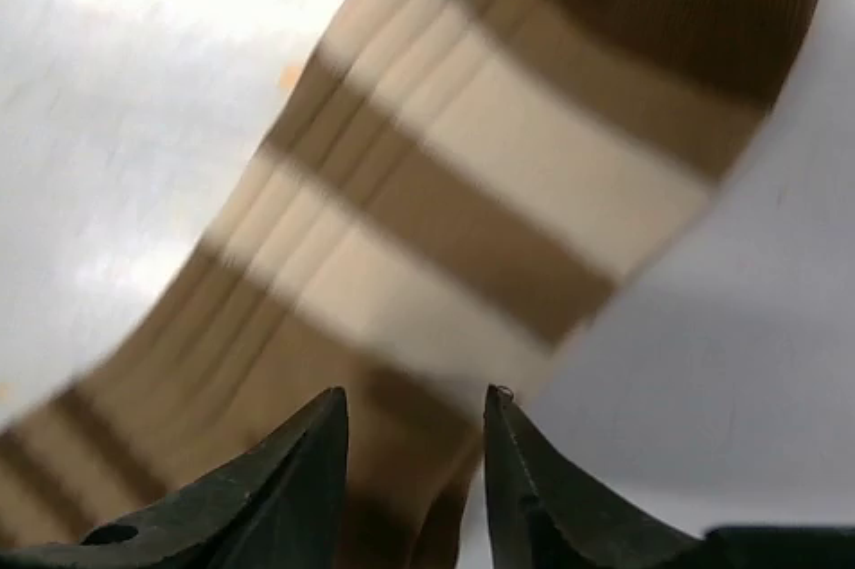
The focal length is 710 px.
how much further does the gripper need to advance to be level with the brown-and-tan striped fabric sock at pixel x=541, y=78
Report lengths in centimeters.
Moving straight along its axis, the tool tip reaches the level of the brown-and-tan striped fabric sock at pixel x=541, y=78 after 4.3 cm.
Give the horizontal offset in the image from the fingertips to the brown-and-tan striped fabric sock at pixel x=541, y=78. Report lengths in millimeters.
With respect to the gripper tips, the lateral displacement of the brown-and-tan striped fabric sock at pixel x=541, y=78 is 25 mm right.
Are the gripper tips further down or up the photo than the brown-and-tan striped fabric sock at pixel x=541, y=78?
The gripper tips are further down in the photo.
